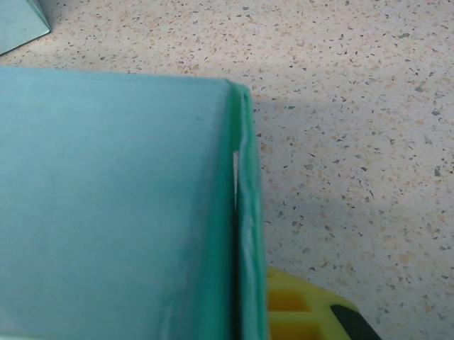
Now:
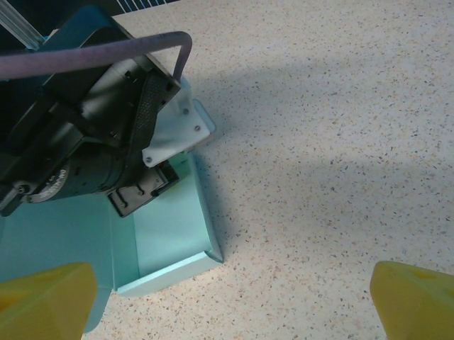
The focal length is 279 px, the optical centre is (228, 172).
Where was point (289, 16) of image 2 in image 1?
out of view
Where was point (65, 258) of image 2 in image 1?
out of view
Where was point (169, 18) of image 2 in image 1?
out of view
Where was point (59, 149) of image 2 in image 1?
moved
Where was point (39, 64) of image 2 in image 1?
moved
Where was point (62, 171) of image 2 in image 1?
moved
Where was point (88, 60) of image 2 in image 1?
moved
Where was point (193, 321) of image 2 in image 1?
out of view
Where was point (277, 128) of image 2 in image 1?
[302, 95]
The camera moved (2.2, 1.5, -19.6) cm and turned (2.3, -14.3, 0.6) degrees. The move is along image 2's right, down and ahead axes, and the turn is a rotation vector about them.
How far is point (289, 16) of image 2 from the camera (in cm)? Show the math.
Same point in image 1: out of view, so can't triangulate
Depth ≈ 43.8 cm
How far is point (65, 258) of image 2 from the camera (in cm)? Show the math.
Same point in image 1: out of view, so can't triangulate
Depth ≈ 23.3 cm
